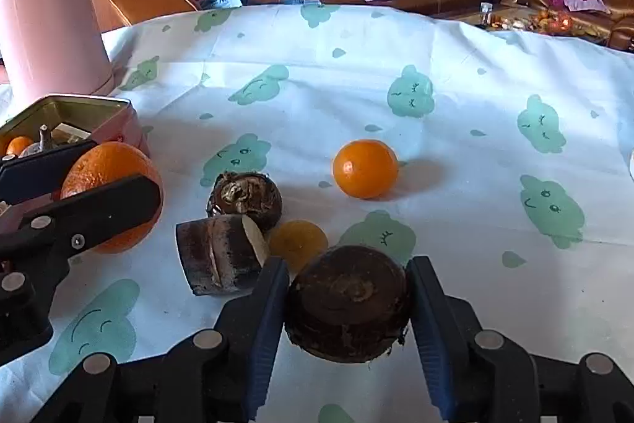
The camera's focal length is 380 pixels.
Rotating the picture 90 degrees counterclockwise, which would sit farther right, the tall pink kettle or the bright orange located at [365, 165]?
the bright orange
Should I advise someone starting from the tall pink kettle to search to the left in the image for the bright orange located at [365, 165]?
no
Moving your eyes upward from the bottom of the picture, which do you hit first: the bright orange located at [365, 165] or the tall pink kettle?
the bright orange
If one arm comes in from the left edge of the photo and another from the right, which arm is nearer to the tall pink kettle, left or right?
left
